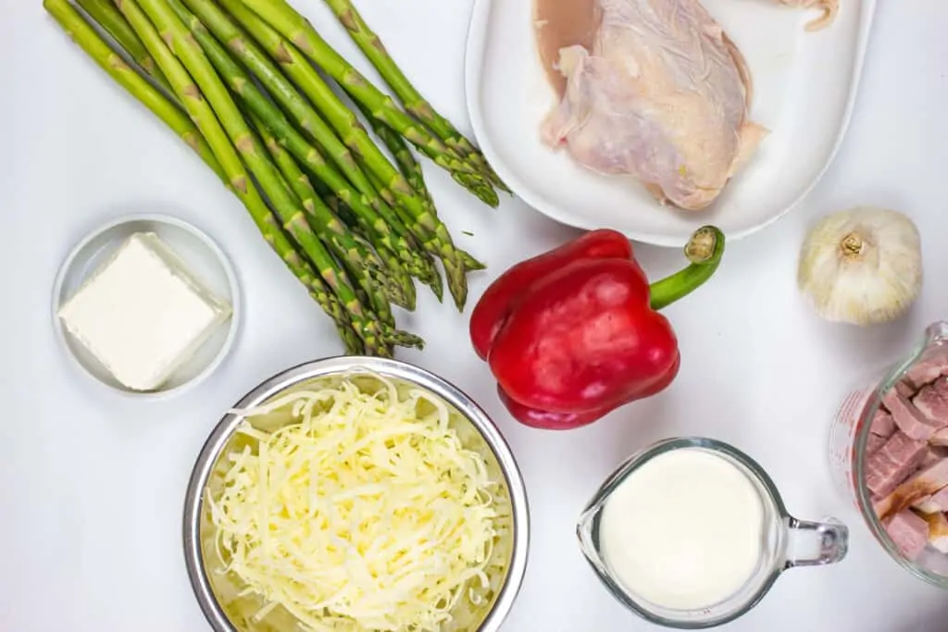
From the image, estimate how long the red bell pepper really is.
A: 18.5 centimetres
B: 11.3 centimetres
B
Ignore everything else; how wide is the small white bowl located at (194, 263)?
A: 8.7 centimetres
B: 1.3 centimetres
C: 4.6 centimetres
D: 2.5 centimetres
A
What width must the gripper clear to close on the block of cream cheese?
A: 6.8 centimetres
B: 17.0 centimetres
C: 10.7 centimetres
D: 4.3 centimetres
A
What's the physical length of the diced ham cube located at (893, 464)?
A: 5.4 centimetres
B: 3.0 centimetres
B
Before the grasp: does the heavy cream fit within a 3.3 centimetres grip aperture?
A: No
B: Yes
A
Along the viewing direction, how far away is the diced ham cube located at (893, 464)?
A: 95.1 centimetres
B: 67.5 centimetres
B
Tell me if the red bell pepper would slide into a 20 centimetres opening without touching the sides.
A: No
B: Yes
B
Any idea how far the diced ham cube located at (893, 464) is from the small white bowl located at (194, 263)?
A: 33.6 centimetres
B: 22.9 centimetres
C: 15.6 centimetres
D: 49.3 centimetres
A
